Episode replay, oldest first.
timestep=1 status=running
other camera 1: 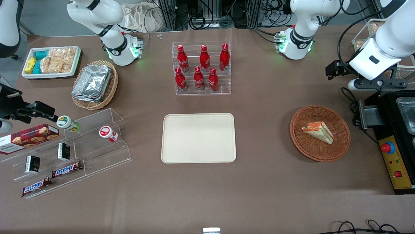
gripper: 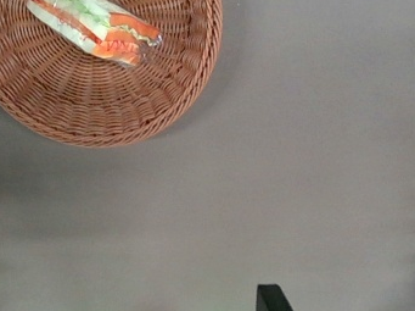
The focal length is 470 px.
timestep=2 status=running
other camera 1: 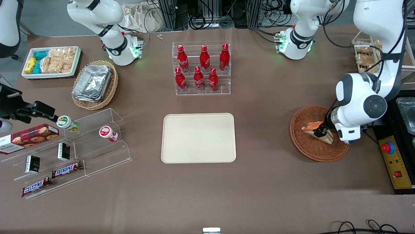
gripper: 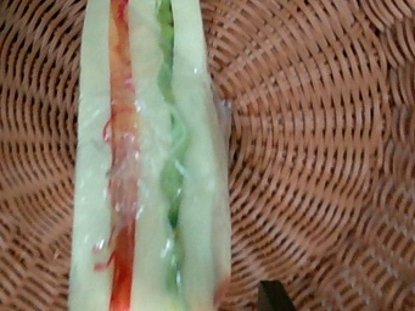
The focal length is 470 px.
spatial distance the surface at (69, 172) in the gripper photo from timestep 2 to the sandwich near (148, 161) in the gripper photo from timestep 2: 11.3 centimeters.
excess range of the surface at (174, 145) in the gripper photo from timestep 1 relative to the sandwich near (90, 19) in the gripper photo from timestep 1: 17.5 centimeters.
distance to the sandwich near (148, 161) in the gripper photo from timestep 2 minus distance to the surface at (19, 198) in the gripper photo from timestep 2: -10.4 centimeters.
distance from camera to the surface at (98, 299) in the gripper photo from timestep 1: 71.2 centimeters.
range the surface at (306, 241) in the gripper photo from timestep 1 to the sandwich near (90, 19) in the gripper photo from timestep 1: 42.4 centimeters.
